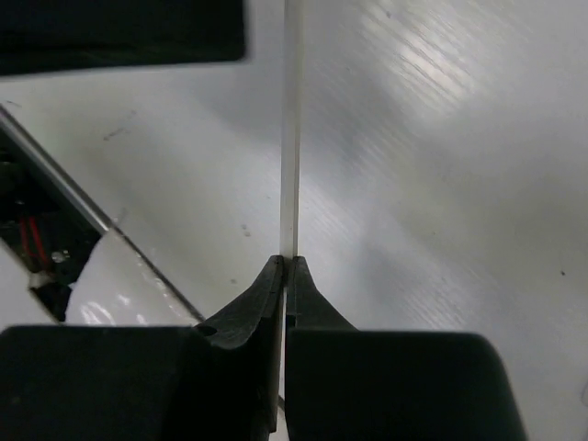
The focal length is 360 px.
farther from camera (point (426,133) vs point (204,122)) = point (204,122)
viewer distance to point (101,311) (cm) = 31.9
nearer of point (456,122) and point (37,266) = point (456,122)
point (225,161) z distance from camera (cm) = 23.4
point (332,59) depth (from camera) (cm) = 19.2
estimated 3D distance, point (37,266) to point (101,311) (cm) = 8.5
